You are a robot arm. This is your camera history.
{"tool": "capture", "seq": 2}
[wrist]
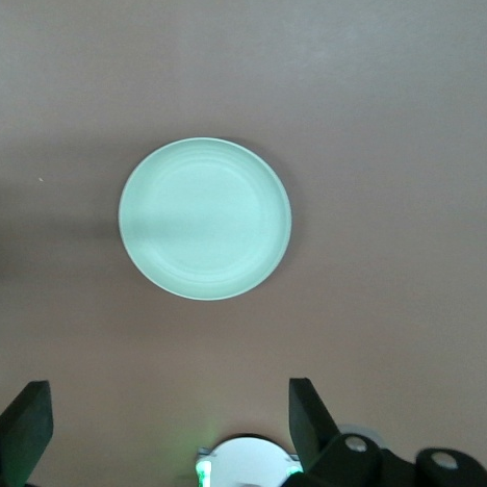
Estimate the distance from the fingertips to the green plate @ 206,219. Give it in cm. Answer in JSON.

{"estimate_cm": 39.5}

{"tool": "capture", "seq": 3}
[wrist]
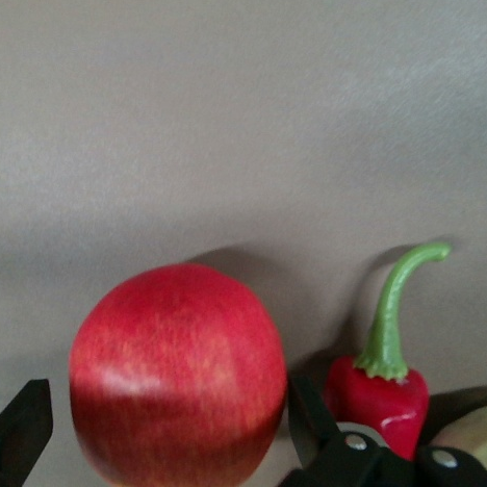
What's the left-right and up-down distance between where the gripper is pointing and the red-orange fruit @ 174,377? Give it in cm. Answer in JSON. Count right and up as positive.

{"right_cm": 0.4, "up_cm": 2.6}

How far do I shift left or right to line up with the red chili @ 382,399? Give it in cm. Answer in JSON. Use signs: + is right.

{"right_cm": 7.5}

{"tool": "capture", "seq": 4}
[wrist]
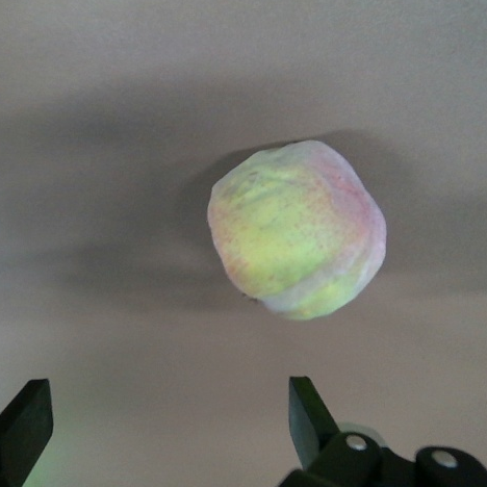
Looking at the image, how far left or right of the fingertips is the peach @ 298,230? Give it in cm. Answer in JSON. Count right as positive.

{"right_cm": 4.9}

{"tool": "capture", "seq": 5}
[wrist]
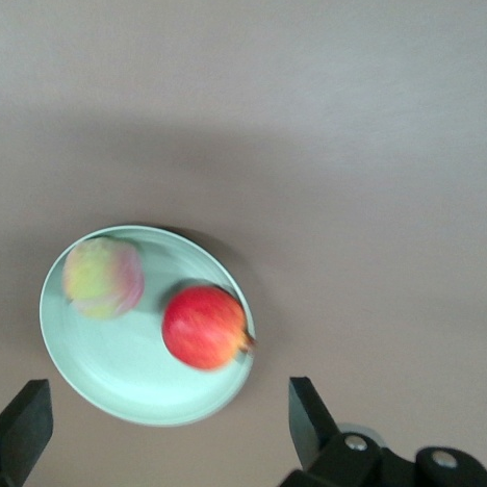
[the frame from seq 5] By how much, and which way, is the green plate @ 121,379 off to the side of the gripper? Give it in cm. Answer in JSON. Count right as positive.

{"right_cm": -7.3}

